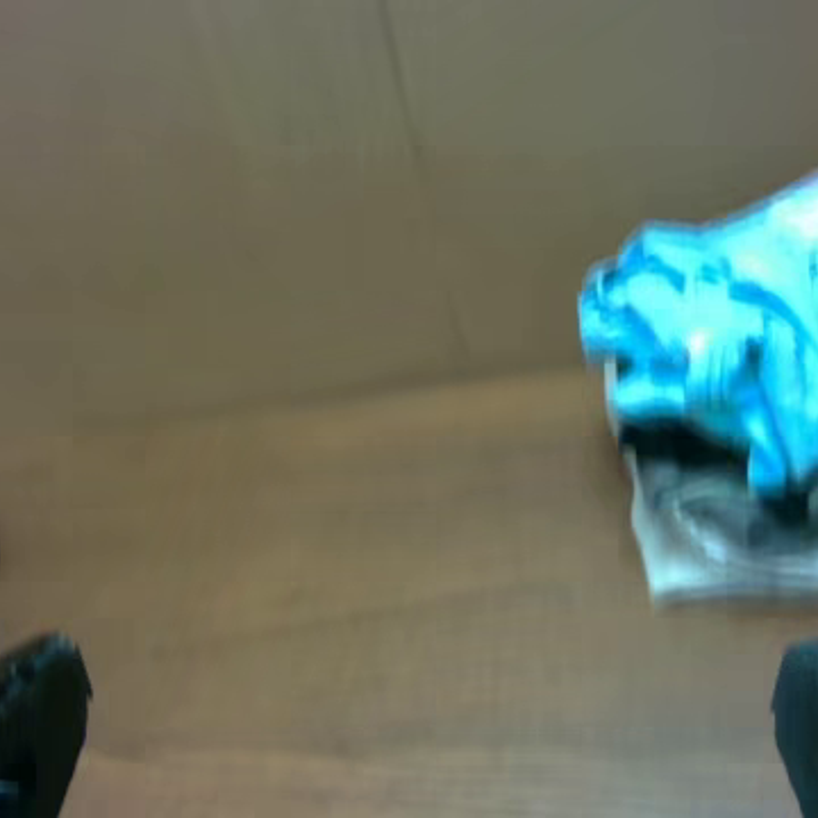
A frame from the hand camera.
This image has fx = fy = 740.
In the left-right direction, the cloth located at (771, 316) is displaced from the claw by 6.9 inches to the right.
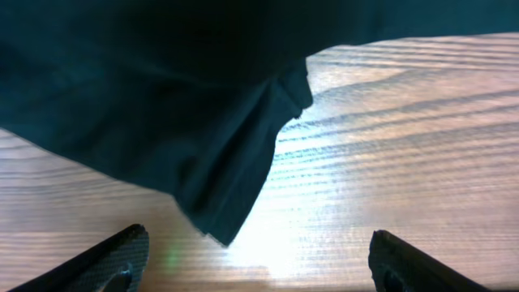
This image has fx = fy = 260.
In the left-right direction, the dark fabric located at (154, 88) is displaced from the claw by 2.3 inches to the left.
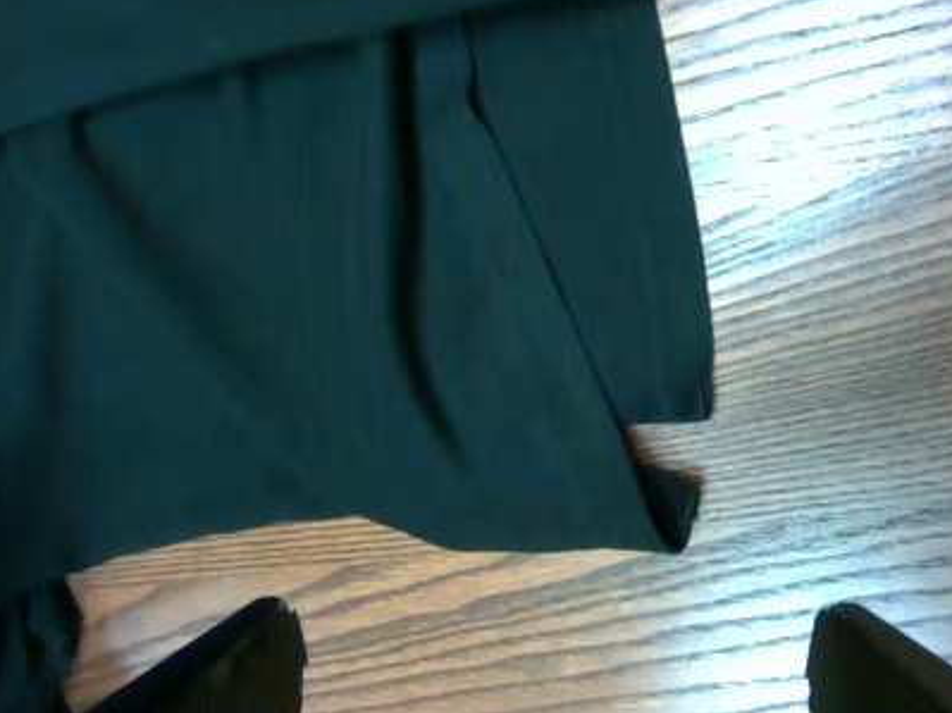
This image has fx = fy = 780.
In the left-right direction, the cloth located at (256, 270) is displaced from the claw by 4.1 inches to the left.
